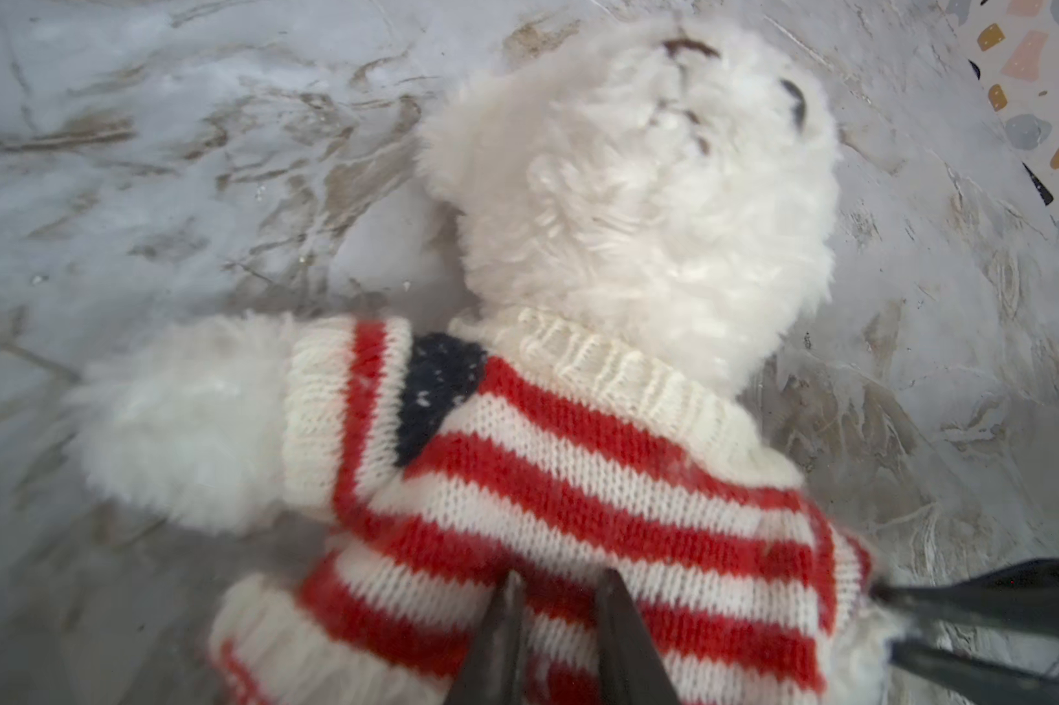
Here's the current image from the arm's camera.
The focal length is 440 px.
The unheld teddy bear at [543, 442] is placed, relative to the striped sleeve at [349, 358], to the right in this shot.
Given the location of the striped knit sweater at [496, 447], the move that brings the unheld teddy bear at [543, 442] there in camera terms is 1.0 cm to the left, 0.1 cm down and 0.3 cm back.
